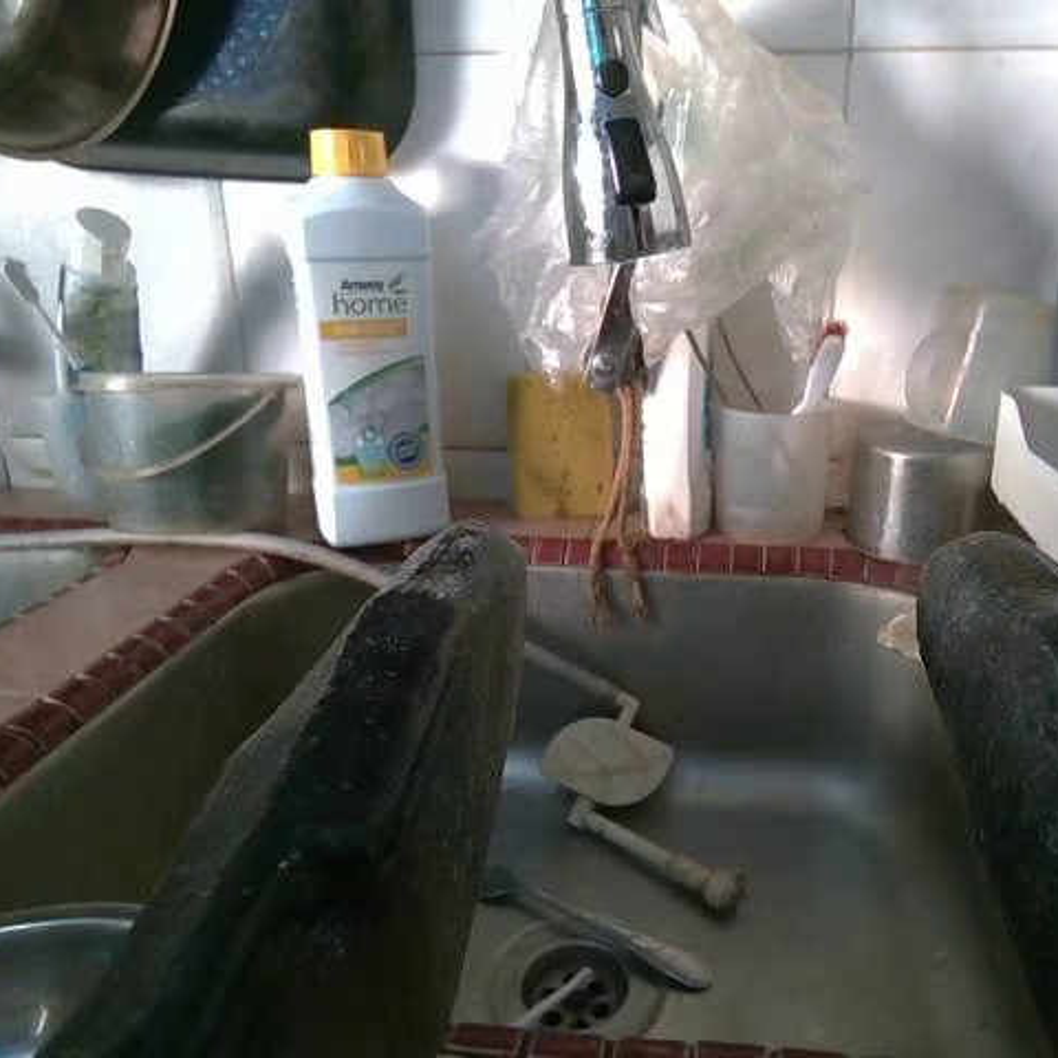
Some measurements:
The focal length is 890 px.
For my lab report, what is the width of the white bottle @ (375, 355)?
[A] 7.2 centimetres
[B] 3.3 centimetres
A

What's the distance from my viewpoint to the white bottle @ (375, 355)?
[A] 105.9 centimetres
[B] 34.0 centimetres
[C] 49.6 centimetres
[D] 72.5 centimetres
C

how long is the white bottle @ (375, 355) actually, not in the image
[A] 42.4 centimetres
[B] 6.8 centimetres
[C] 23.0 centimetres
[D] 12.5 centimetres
C

